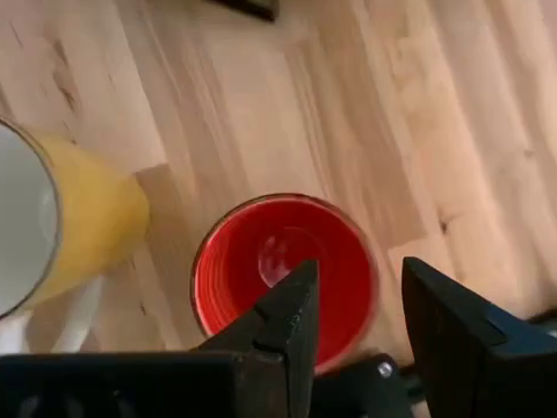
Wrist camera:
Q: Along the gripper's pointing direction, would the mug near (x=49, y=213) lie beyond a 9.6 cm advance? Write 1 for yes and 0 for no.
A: 0
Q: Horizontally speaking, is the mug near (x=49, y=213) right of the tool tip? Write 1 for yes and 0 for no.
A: 0
